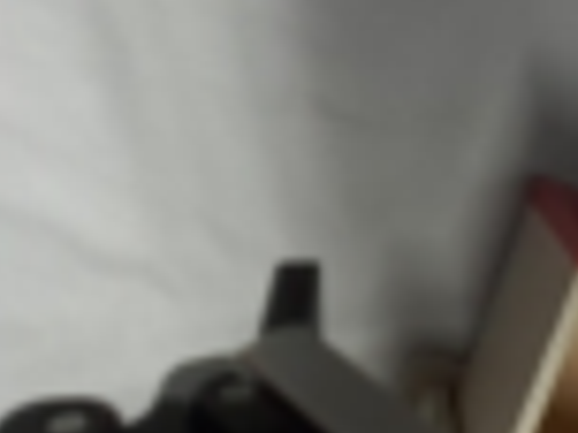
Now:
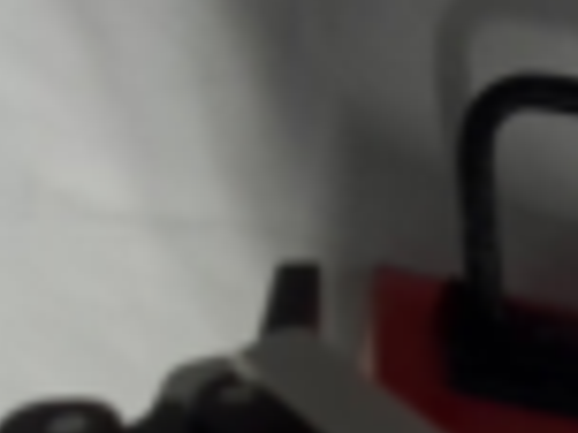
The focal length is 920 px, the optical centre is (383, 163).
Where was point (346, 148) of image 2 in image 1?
[530, 83]
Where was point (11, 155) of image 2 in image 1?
[288, 64]
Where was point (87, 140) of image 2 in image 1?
[345, 58]
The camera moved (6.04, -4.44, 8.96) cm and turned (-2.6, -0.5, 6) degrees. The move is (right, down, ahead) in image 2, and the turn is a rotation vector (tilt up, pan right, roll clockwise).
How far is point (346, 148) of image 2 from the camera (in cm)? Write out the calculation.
Same point in image 1: (530, 83)
Lens distortion: small
Without the rotation = (530, 83) rotated by (2.6, 0.5, -6) degrees = (528, 25)
Disparity in x = 528 - 346 = 182 px
Pixels from centre = 528 - 383 = 145 px
Depth = (focal length * move right - pixels from centre * move ahead) / disparity = (920 * 6.04 - 145 * 8.96) / 182 = (5556.8 - 1299.2) / 182 = 4257.6 / 182 = 23.4 cm
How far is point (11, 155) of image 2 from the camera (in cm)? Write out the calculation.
Same point in image 1: (288, 64)
Lens distortion: small
Without the rotation = (288, 64) rotated by (2.6, 0.5, -6) degrees = (284, 32)
Disparity in x = 284 - 11 = 273 px
Pixels from centre = 284 - 383 = -99 px
Depth = (focal length * move right - pixels from centre * move ahead) / disparity = (920 * 6.04 - (-99) * 8.96) / 273 = (5556.8 - (-887.04)) / 273 = 6443.84 / 273 = 23.6 cm
